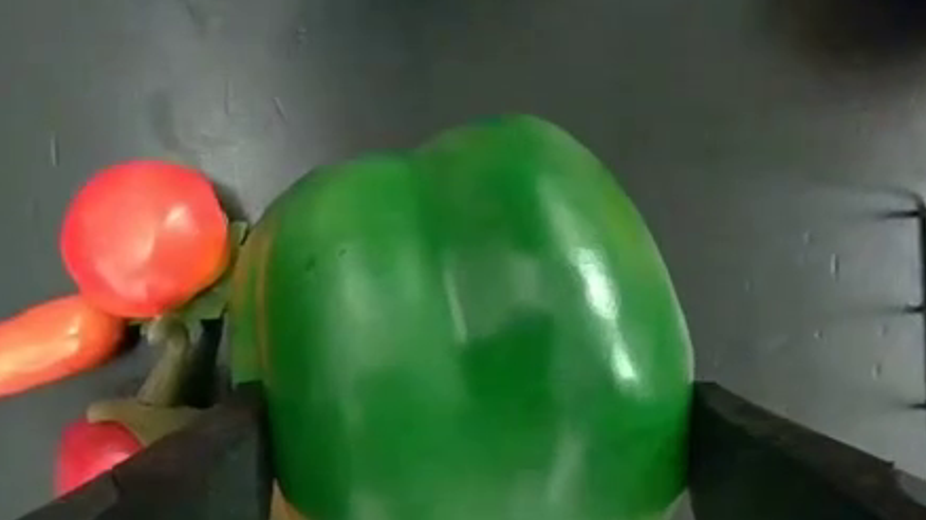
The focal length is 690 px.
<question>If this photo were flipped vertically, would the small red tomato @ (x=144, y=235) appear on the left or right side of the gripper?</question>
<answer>Left.</answer>
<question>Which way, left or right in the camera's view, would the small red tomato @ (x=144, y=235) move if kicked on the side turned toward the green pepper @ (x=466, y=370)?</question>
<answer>Left.</answer>
